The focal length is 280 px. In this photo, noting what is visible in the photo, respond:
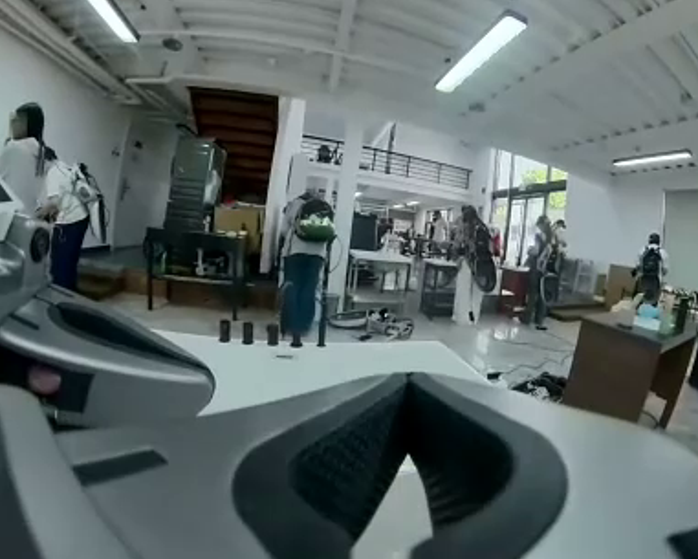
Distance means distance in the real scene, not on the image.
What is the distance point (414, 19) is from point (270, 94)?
2100 mm

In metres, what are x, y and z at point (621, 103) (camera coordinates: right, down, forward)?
(2.949, -1.897, 1.716)

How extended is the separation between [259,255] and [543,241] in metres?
3.937

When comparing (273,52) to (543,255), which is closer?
(273,52)

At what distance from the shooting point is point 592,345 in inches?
42.75

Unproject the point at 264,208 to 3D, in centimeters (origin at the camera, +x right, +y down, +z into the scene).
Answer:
(-111.9, -90.4, 353.9)

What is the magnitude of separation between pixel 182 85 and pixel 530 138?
5122 mm

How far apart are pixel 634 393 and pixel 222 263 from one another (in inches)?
157.19

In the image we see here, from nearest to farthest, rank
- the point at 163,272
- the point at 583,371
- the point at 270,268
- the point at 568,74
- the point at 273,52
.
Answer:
the point at 583,371, the point at 568,74, the point at 273,52, the point at 163,272, the point at 270,268

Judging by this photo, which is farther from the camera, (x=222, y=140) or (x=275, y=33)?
(x=222, y=140)

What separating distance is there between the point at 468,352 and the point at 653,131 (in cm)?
371.1

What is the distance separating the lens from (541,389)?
154.5 cm

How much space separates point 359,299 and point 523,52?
318.2 centimetres

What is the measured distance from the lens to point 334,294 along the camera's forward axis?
3.432 m

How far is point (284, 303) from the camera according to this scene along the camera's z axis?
2.733 m

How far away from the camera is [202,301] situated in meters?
3.259

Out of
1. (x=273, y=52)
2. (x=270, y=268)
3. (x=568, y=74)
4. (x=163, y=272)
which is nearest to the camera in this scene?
(x=568, y=74)

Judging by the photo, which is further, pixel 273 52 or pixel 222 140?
pixel 222 140

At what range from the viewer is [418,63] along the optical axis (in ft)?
7.412

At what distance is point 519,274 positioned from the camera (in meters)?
3.633

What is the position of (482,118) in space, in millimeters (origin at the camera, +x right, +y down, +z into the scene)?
(1818, -2258, 3136)

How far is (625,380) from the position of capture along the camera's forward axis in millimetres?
883

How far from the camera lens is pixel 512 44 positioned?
1.600m
